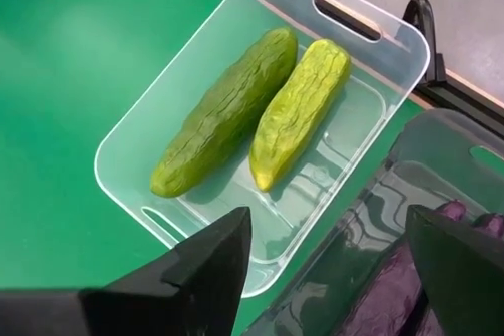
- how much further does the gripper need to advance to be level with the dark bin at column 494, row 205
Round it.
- About 4 in, forward only.
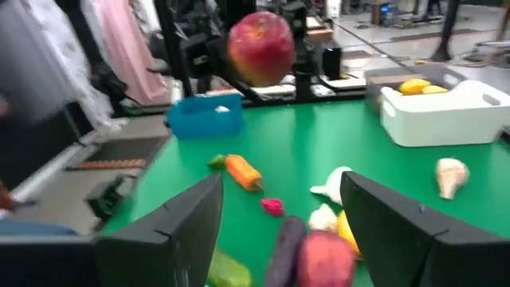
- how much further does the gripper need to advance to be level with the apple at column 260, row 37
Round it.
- About 8 in, forward only.
